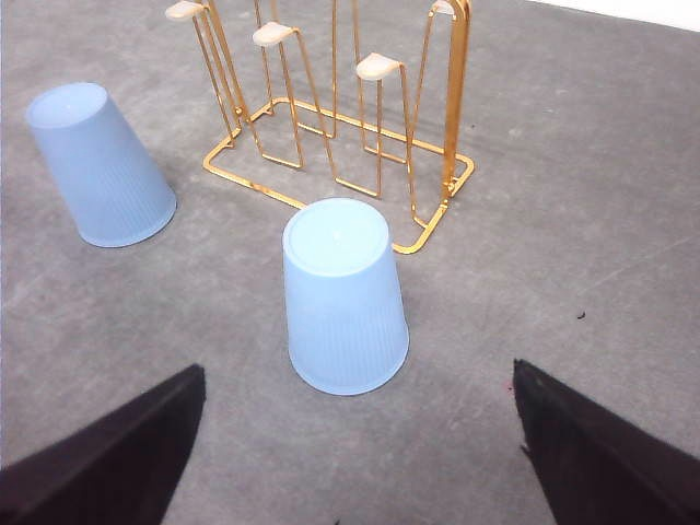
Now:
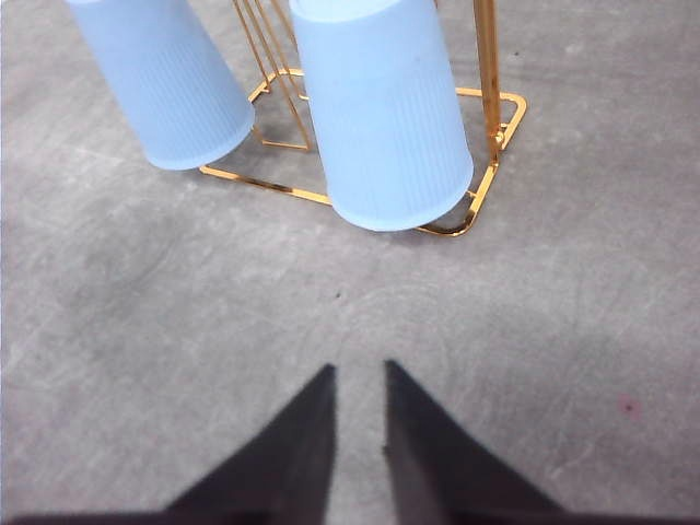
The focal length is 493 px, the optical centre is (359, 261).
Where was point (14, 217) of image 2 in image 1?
[23, 175]
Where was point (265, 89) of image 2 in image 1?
[267, 111]
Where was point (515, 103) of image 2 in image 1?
[466, 164]
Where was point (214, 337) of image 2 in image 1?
[205, 301]
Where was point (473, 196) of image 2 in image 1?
[424, 227]
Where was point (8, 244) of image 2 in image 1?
[16, 198]
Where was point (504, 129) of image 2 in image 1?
[455, 182]
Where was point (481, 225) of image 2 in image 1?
[428, 250]
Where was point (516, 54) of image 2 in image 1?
[472, 126]
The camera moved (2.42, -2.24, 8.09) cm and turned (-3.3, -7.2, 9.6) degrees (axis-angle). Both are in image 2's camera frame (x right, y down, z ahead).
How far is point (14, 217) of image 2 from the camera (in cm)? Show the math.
In image 1: (23, 175)
Lens distortion: small
With the camera's turn undone = (23, 175) rotated by (3.3, 7.2, -9.6) degrees = (94, 202)
Parallax in x = 94 - 14 = 80 px
Pixels from centre = 94 - 359 = -265 px
Depth = (focal length * move right - pixels from centre * move ahead) / parallax = (493 * 2.42 - (-265) * 8.09) / 80 = (1193.06 - (-2143.85)) / 80 = 3336.91 / 80 = 41.7 cm
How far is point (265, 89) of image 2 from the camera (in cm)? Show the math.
In image 1: (267, 111)
Lens distortion: small
With the camera's turn undone = (267, 111) rotated by (3.3, 7.2, -9.6) degrees = (303, 95)
Parallax in x = 303 - 265 = 38 px
Pixels from centre = 303 - 359 = -56 px
Depth = (focal length * move right - pixels from centre * move ahead) / parallax = (493 * 2.42 - (-56) * 8.09) / 38 = (1193.06 - (-453.04)) / 38 = 1646.1 / 38 = 43.3 cm
